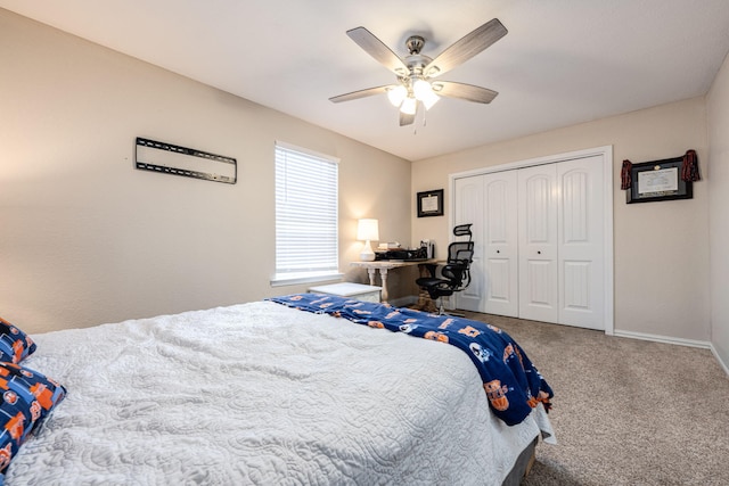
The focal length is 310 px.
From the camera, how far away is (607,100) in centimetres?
302

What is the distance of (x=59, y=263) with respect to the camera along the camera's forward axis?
2.03 m

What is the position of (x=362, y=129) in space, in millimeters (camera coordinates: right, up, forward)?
(-21, 1388, 3744)

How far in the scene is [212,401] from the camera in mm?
805

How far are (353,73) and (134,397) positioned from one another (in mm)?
2548

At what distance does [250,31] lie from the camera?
2.06 metres

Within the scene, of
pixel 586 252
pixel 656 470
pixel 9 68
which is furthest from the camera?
pixel 586 252

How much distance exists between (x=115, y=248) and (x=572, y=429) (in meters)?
3.20

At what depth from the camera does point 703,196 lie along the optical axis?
115 inches

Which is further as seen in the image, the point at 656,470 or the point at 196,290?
the point at 196,290

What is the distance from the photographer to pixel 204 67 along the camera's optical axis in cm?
247

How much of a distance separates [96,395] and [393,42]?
2.45 m

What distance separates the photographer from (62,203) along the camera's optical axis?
2.04m

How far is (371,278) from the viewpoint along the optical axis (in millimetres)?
3941

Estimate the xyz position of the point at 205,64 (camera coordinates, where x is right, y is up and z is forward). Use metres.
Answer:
(-1.25, 1.41, 2.43)

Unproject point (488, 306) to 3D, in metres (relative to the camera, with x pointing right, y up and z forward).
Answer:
(1.75, -0.91, 4.36)

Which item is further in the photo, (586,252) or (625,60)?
(586,252)

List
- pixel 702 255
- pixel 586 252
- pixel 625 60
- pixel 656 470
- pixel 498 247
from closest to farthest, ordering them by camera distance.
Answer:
pixel 656 470 < pixel 625 60 < pixel 702 255 < pixel 586 252 < pixel 498 247

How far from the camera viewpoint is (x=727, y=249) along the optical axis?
92.2 inches

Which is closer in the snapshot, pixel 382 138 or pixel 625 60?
pixel 625 60

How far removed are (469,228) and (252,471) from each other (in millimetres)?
4292

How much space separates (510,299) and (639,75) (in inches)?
107

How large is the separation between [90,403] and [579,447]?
2.08 m
